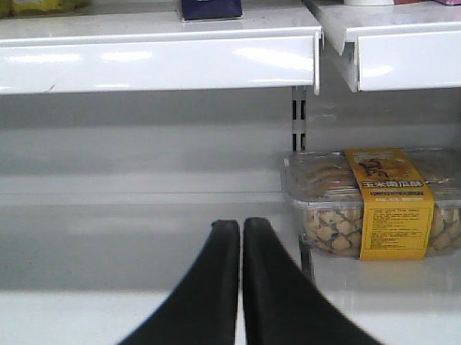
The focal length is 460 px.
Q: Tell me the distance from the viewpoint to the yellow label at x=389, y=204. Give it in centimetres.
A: About 49.8 cm
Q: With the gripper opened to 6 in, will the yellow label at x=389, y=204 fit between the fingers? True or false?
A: True
